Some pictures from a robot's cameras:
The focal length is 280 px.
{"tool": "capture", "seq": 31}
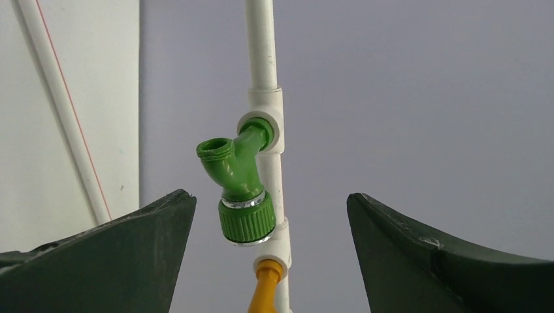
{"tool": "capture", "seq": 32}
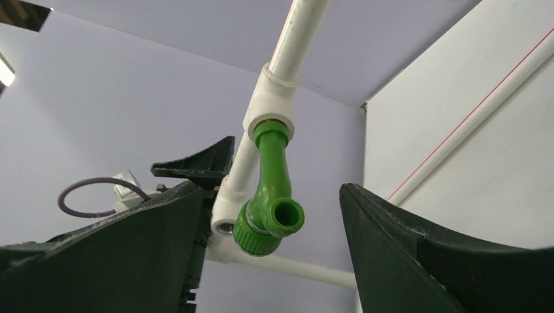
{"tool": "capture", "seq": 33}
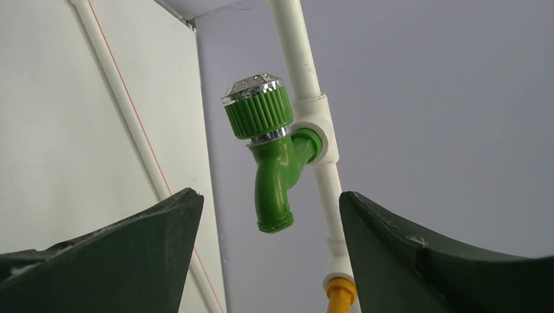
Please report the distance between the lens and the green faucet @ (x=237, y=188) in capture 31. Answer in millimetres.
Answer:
169 millimetres.
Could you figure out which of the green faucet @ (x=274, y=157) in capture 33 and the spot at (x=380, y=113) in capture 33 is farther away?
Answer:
The spot at (x=380, y=113) in capture 33.
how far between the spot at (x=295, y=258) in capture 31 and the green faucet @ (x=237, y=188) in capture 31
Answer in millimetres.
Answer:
571 millimetres.
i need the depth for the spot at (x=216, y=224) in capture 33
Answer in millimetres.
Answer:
769 millimetres.
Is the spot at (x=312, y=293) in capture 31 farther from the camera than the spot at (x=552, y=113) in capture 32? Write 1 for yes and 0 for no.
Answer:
1
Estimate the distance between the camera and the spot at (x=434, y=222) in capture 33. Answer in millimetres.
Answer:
594 millimetres.
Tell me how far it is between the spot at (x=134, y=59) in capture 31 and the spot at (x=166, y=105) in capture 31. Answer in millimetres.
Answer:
138 millimetres.
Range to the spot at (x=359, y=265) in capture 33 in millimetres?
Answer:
114 millimetres.
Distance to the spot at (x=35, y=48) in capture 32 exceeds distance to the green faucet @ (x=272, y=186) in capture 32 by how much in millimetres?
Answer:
521 millimetres.
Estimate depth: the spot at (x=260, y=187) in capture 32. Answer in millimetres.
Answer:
188 millimetres.
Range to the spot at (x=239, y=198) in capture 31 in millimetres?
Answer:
176 millimetres.
